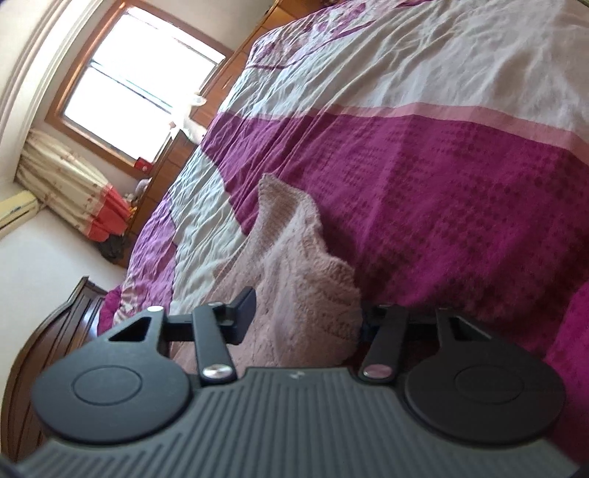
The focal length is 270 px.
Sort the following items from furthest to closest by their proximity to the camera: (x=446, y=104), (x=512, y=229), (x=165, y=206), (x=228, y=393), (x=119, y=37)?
(x=119, y=37)
(x=165, y=206)
(x=446, y=104)
(x=512, y=229)
(x=228, y=393)

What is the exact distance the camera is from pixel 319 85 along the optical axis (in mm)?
383

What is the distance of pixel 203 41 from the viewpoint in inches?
84.88

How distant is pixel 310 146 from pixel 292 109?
170mm

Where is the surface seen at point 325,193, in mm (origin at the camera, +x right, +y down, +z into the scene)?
(23, -28, 233)

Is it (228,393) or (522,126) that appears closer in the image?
(228,393)

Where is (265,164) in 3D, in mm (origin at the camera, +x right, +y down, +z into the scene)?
(-49, -92, 398)

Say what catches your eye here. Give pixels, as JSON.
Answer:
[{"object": "window", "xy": [141, 86]}]

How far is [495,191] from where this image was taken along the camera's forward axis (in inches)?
3.96

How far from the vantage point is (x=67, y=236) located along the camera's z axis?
200.8 centimetres

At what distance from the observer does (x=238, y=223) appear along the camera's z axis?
39.8 centimetres

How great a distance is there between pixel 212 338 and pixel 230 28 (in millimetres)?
3012

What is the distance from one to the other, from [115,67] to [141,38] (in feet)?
1.346

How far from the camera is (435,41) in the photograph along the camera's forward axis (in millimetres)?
191

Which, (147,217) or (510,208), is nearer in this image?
(510,208)

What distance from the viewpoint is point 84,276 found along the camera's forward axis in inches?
69.26

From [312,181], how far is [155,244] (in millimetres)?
1020

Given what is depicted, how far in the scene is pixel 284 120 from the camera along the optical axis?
1.414ft
